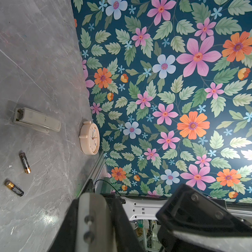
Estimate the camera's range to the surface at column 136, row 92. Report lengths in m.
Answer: 0.672 meters
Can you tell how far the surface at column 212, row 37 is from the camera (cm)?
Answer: 58.2 centimeters
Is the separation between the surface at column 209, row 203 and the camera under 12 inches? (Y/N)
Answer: Y
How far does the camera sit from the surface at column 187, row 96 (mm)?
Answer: 653 millimeters
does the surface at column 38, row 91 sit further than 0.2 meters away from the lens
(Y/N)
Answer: Y
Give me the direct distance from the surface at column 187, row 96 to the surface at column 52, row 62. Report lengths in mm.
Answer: 541 millimeters
